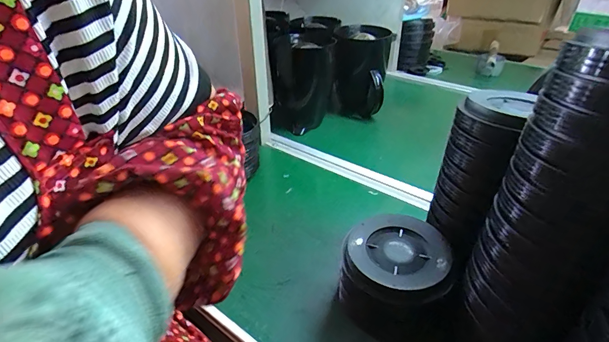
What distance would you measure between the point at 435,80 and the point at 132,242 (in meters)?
1.053

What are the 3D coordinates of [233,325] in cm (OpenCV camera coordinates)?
(-8.0, 17.4, 41.0)

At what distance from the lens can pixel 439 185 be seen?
435mm

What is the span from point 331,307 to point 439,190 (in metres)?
0.188

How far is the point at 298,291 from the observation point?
456 millimetres

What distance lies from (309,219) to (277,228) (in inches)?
2.17

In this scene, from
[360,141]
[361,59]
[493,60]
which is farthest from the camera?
[493,60]

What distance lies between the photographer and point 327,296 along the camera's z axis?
0.445 metres

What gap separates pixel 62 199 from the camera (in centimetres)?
20.5

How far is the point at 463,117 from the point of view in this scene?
1.268 ft

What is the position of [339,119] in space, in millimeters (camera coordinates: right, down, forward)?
(88, -130, 920)

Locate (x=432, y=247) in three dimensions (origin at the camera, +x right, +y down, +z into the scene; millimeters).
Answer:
(141, 84, 403)

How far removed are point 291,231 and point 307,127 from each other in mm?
319

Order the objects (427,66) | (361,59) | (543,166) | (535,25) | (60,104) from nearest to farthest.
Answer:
(60,104) → (543,166) → (361,59) → (427,66) → (535,25)

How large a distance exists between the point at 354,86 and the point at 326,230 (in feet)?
1.409

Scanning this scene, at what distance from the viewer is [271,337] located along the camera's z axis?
1.327 ft

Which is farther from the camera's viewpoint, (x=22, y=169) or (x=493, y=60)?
(x=493, y=60)

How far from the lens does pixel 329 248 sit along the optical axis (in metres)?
0.513

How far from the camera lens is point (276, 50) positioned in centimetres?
75.4

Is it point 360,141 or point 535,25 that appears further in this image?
point 535,25

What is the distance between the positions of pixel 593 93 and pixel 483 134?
129mm

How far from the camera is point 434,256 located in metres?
0.392

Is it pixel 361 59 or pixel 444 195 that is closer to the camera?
pixel 444 195
